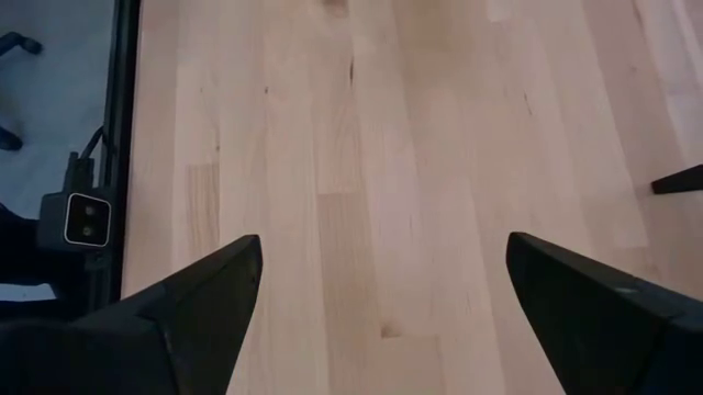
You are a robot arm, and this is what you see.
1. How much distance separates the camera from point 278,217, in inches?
Around 13.0 inches.
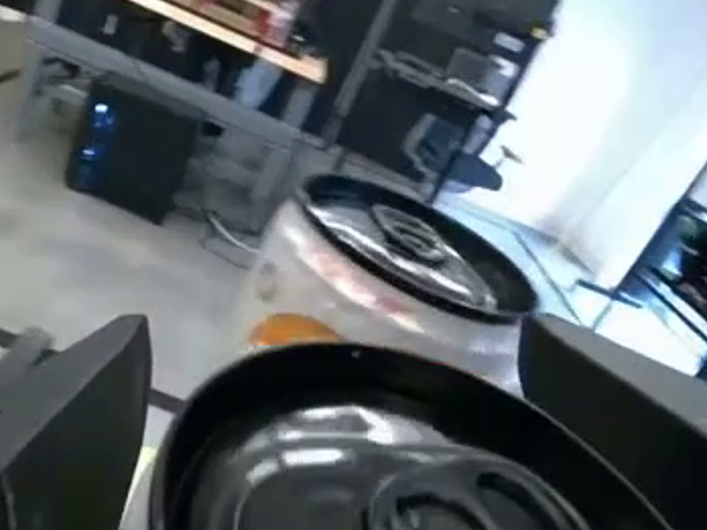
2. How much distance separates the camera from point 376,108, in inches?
Around 137.0 inches.
